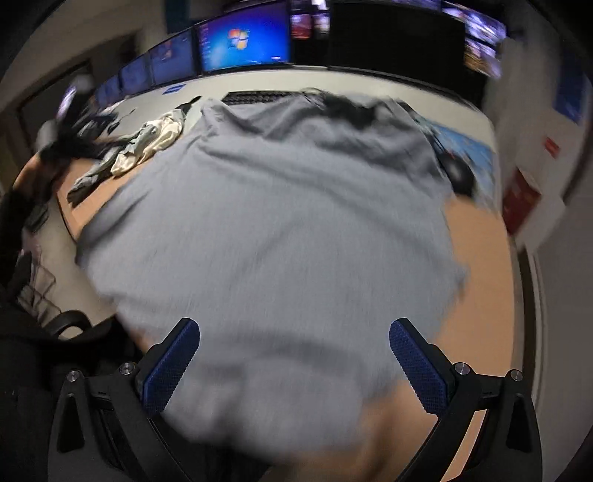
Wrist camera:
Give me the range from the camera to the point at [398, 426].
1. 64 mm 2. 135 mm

2

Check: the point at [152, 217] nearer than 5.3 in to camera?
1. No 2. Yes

1

